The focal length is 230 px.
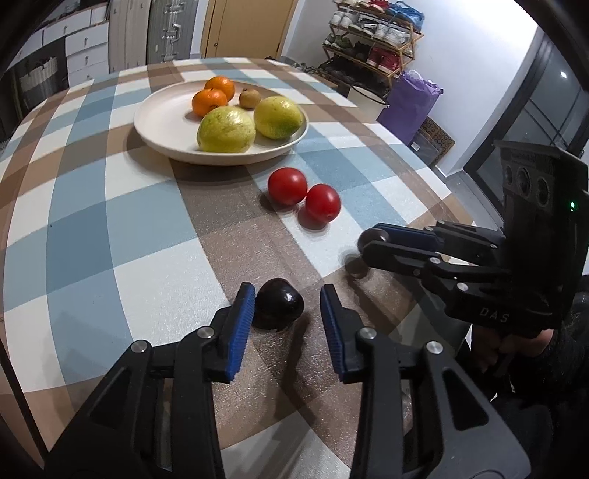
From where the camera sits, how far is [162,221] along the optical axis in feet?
0.480

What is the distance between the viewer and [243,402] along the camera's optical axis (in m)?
0.096

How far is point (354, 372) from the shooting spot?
66mm

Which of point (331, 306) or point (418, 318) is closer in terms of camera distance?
point (331, 306)

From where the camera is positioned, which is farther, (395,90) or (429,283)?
(395,90)

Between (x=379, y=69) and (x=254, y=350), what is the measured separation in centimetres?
162.0

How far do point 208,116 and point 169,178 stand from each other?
0.200 ft

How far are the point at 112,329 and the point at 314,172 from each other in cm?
22.1

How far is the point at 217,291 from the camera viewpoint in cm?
13.1

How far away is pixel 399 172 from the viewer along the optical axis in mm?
290

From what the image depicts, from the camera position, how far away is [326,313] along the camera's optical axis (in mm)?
104

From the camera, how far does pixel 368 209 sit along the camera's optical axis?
217mm

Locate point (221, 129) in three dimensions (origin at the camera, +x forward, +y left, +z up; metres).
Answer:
(0.159, 0.052, 0.079)

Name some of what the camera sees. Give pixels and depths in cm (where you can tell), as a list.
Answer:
- dark plum (280, 301): 11.6 cm
- purple bag (408, 104): 105.2 cm
- shoe rack (371, 33)
- cream plate (162, 122): 20.6 cm

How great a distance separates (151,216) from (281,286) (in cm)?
10.9

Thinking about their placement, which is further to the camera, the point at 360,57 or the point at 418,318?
the point at 360,57

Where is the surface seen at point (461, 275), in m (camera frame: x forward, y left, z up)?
(0.102, -0.102, -0.026)

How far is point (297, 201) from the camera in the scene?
0.175 meters
